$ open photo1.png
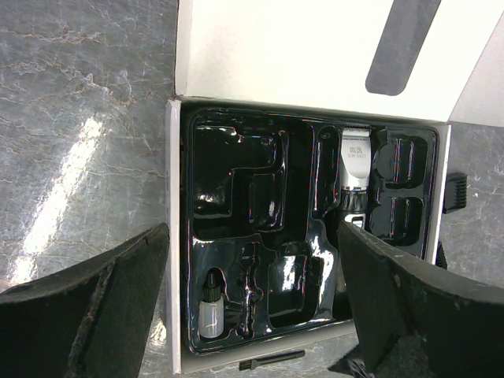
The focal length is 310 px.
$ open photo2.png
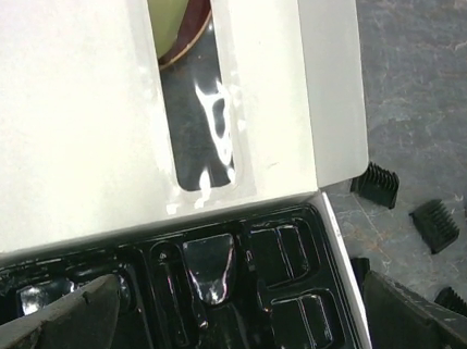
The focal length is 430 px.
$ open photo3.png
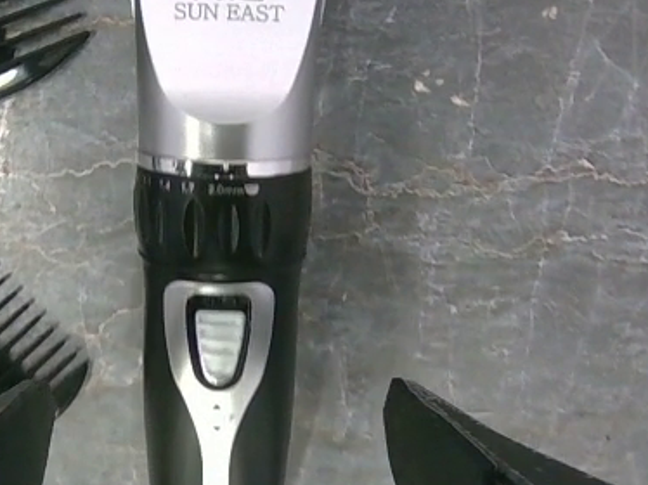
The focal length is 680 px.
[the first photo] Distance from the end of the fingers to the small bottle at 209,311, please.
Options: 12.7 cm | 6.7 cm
12.7 cm
